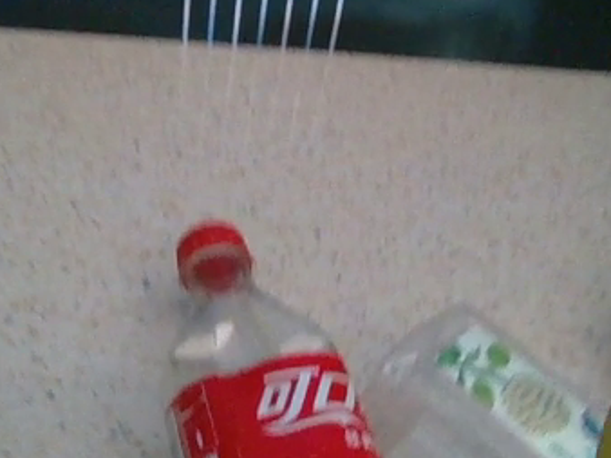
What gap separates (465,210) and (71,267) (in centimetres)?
21.7

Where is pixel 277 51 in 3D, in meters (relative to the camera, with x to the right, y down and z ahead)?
(-0.021, -0.132, 0.516)

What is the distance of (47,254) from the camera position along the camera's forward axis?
32.5 cm

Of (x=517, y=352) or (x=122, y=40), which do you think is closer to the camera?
(x=517, y=352)

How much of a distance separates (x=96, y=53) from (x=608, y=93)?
0.382 metres

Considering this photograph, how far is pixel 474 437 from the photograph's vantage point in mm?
228

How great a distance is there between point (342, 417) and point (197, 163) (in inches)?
8.41

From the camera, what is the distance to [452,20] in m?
0.526

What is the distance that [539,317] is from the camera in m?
0.350

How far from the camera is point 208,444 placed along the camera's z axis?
21.3 centimetres

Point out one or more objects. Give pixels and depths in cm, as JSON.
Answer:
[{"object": "red label", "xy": [277, 440], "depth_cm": 20.9}]

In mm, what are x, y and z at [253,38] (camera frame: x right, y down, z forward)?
(-39, -141, 514)

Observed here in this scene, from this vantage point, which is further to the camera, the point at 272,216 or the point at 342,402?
the point at 272,216

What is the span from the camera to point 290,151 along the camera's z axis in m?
0.421

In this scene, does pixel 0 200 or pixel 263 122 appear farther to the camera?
pixel 263 122

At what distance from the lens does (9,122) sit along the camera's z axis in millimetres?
397

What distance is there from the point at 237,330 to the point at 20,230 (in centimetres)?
14.9

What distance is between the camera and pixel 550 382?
24.3 centimetres
